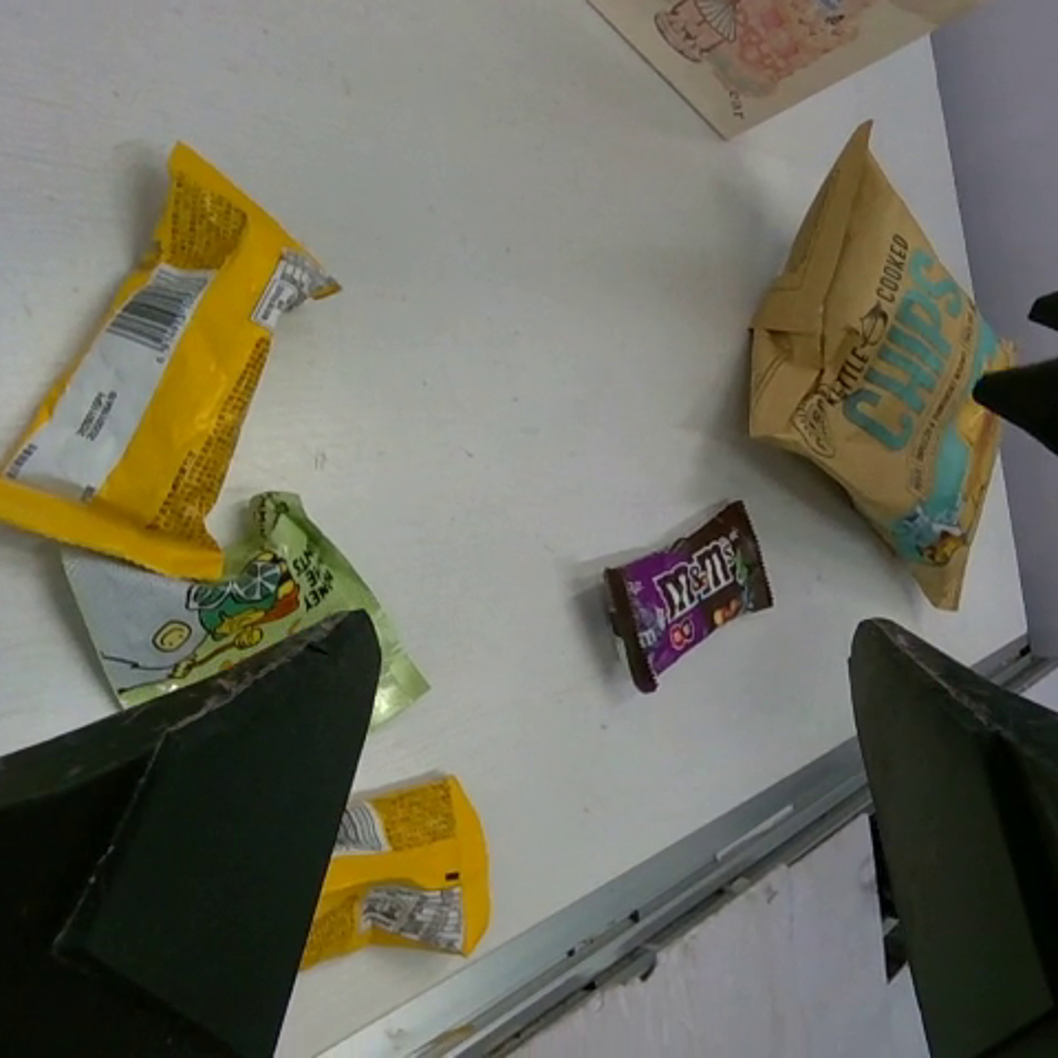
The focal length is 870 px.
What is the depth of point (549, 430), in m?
0.395
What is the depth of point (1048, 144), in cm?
76.7
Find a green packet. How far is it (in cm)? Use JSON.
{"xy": [164, 633], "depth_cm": 25.7}
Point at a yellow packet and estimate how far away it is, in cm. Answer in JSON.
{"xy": [115, 472], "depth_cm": 24.9}
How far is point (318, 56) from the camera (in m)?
0.330
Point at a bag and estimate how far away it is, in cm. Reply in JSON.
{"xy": [869, 353], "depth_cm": 48.3}
